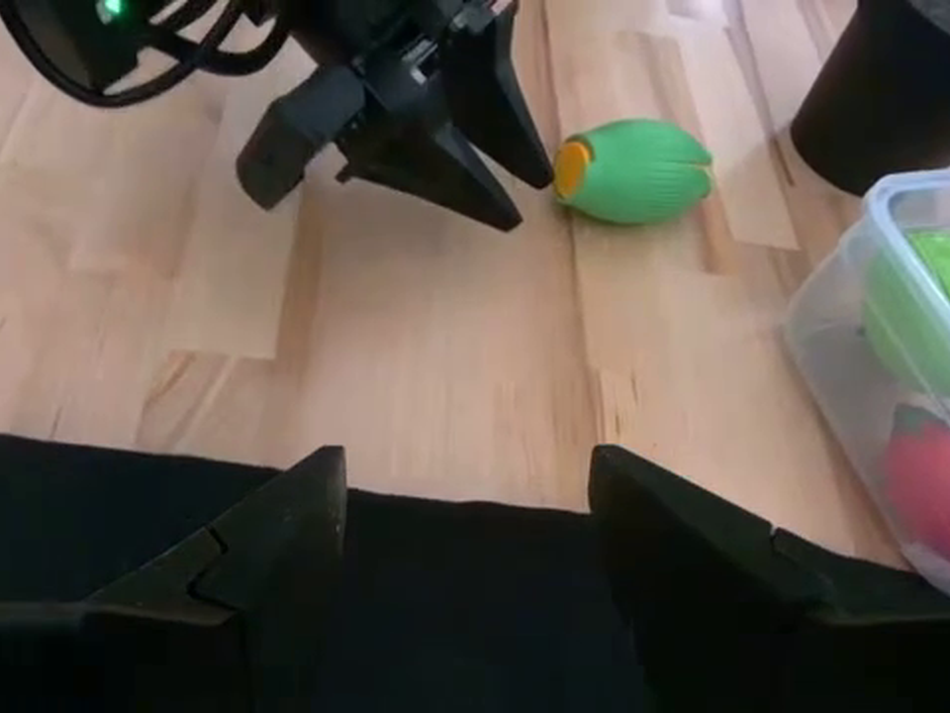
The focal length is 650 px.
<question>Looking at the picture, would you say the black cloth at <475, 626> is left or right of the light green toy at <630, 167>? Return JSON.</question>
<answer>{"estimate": "left"}</answer>
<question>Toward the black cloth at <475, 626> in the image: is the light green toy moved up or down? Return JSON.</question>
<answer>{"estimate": "down"}</answer>
